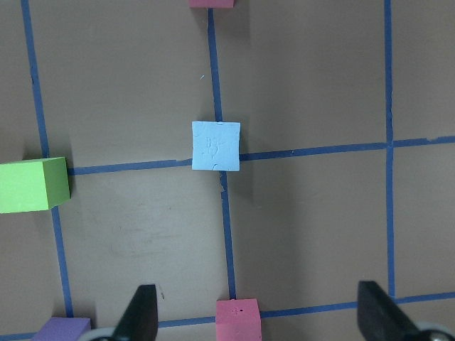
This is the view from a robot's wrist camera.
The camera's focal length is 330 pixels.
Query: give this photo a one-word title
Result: blocks
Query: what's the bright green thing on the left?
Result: a green block
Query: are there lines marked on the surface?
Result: yes, blue ones
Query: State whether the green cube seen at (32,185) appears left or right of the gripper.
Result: left
